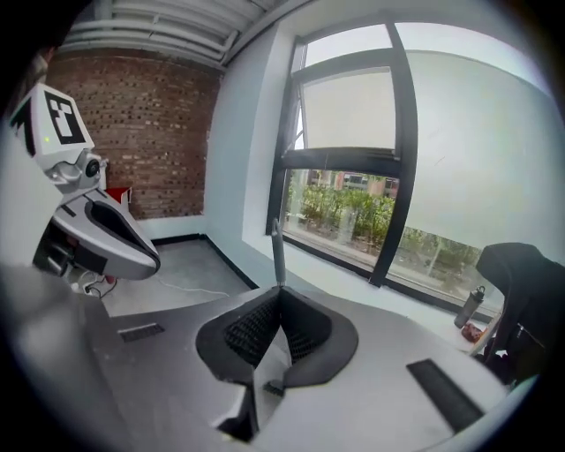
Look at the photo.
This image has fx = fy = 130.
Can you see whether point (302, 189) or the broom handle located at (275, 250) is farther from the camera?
point (302, 189)

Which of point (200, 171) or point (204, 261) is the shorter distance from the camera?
point (204, 261)

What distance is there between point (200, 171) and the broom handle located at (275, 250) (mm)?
1995 millimetres

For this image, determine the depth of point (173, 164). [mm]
1319 millimetres

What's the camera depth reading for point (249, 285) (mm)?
1029 millimetres

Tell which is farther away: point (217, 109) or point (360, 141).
point (217, 109)

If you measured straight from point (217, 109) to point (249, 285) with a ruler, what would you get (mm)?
2098 millimetres

